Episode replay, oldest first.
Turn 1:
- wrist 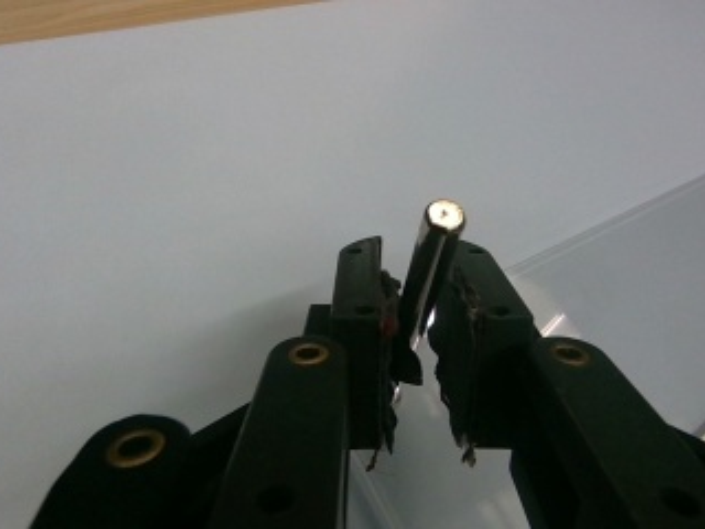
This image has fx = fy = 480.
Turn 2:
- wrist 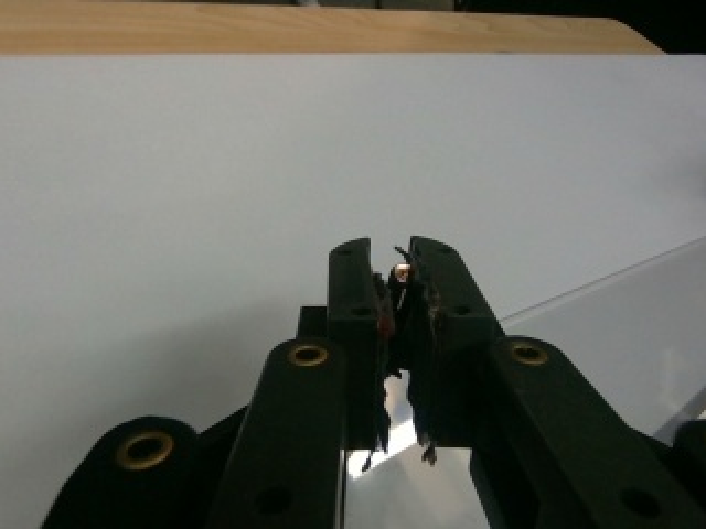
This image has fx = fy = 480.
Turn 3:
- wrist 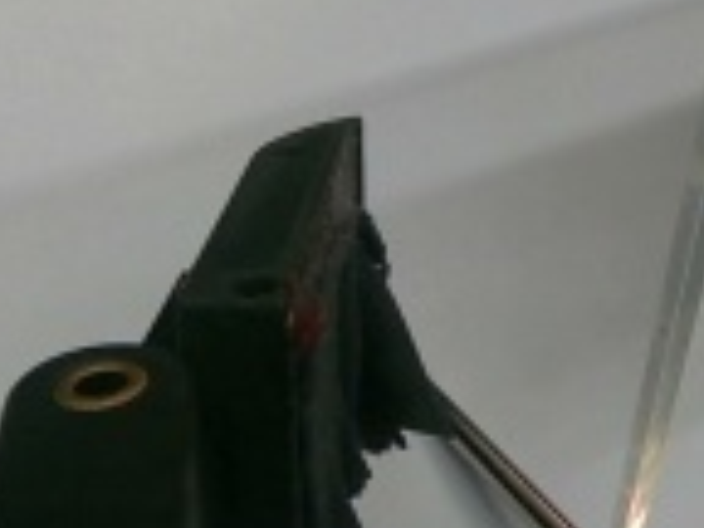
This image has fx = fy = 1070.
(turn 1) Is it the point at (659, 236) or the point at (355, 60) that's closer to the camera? The point at (659, 236).
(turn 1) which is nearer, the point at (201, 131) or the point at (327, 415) The point at (327, 415).
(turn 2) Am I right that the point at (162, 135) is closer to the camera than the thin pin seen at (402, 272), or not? Nope.
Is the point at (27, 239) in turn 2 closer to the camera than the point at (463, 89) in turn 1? Yep.
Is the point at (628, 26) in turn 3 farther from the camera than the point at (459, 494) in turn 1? Yep.
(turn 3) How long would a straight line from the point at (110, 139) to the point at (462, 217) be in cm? 8.6 cm.
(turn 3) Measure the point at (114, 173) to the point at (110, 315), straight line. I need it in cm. 4.1 cm.
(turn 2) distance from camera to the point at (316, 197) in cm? 19.7 cm.
